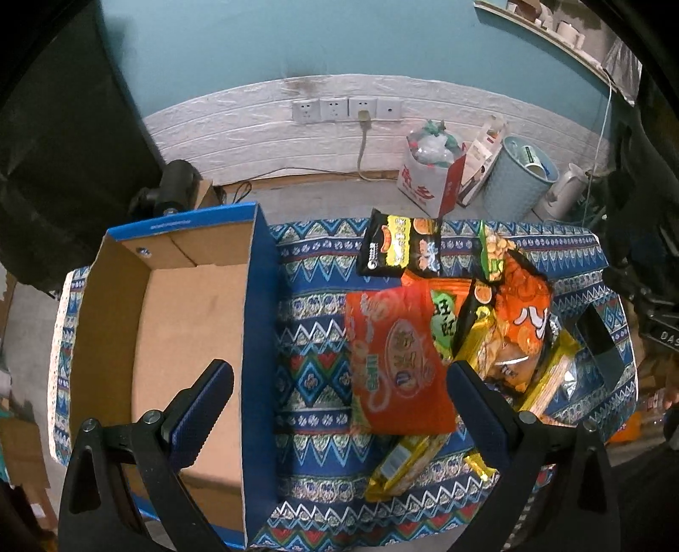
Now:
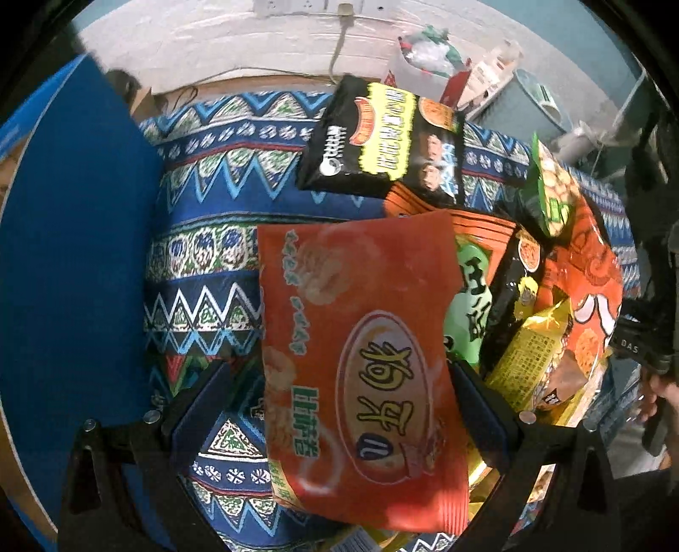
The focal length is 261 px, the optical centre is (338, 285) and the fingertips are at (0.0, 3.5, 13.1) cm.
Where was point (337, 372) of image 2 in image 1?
[385, 345]
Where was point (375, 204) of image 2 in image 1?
[395, 280]
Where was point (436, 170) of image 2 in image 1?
[425, 259]
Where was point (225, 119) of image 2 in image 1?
[314, 237]
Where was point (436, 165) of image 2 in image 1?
[424, 256]
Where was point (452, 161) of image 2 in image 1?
[434, 251]
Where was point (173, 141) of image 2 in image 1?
[283, 246]
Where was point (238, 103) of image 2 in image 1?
[319, 227]
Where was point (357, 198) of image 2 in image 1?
[386, 278]
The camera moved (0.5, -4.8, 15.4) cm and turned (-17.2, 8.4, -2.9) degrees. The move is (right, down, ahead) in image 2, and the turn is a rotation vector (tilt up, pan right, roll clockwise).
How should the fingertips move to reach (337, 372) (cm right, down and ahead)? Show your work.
Match in image 1: (385, 345)
Lens distortion: small
Without the rotation = (385, 345) rotated by (17.2, -8.4, 2.9) degrees = (344, 266)
Disparity in y = 266 - 372 = -106 px
Pixels from centre = 266 - 285 = -19 px
Depth = (focal length * move down - pixels from centre * move ahead) / disparity = (261 * (-4.8) - (-19) * 15.4) / (-106) = (-1252.8 - (-292.6)) / (-106) = -960.2 / (-106) = 9.1 cm
Right of the camera = (x - centre x) * depth / focal length = (337 - 338) * 9.1 / 261 = 0.0 cm
Down from the camera = (y - centre y) * depth / focal length = (372 - 285) * 9.1 / 261 = 3.0 cm
Offset = (right, down, depth) - fingertips = (0.0, 3.0, 9.1) - (0.0, 3.5, 13.1) = (0.0, -0.5, -4.0) cm
Would closing now pinch that exact spot? maybe
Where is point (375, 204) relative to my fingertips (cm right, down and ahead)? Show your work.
Match in image 1: (395, 280)
Lens distortion: too large to triangulate
Depth by eye ≈ 15.9 cm
Right of the camera ≈ 2.4 cm
Down from the camera ≈ -5.2 cm
Offset = (right, down, depth) - fingertips = (2.4, -5.2, 15.9) - (0.0, 3.5, 13.1) = (2.4, -8.7, 2.8) cm
Would closing now pinch that exact spot? no
